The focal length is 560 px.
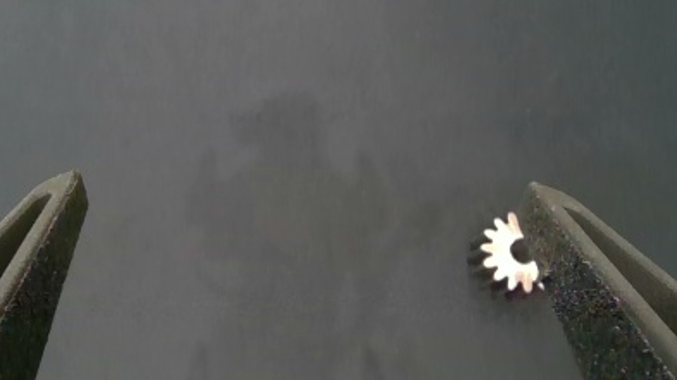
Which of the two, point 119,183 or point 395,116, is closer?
point 119,183

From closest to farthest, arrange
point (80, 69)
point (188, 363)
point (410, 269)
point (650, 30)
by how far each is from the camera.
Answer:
point (188, 363) < point (410, 269) < point (80, 69) < point (650, 30)

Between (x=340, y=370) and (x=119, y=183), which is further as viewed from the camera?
(x=119, y=183)

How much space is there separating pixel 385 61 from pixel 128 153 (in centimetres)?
20.3

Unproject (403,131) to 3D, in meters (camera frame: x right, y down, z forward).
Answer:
(0.045, -0.042, 0.416)

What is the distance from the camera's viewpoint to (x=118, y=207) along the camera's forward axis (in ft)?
1.247

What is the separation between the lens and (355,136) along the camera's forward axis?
41.2 cm

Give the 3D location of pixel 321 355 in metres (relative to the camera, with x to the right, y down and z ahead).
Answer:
(-0.012, 0.108, 0.362)

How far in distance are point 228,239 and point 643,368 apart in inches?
12.44

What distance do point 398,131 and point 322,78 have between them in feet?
0.227

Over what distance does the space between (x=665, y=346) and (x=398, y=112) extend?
34.3 centimetres

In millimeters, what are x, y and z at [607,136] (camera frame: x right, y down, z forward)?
(187, -37, 426)

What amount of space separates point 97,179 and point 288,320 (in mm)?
171

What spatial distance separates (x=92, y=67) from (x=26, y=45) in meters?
0.059

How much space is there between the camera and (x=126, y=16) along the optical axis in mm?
428

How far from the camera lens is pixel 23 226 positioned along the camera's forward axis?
97mm

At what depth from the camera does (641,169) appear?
42.0 centimetres

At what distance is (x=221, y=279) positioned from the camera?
0.372 m

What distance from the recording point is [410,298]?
0.378 metres

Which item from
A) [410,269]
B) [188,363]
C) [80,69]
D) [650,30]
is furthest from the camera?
[650,30]

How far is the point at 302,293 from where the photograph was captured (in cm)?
37.4

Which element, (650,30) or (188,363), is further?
(650,30)

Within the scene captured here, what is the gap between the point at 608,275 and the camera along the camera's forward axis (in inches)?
3.94
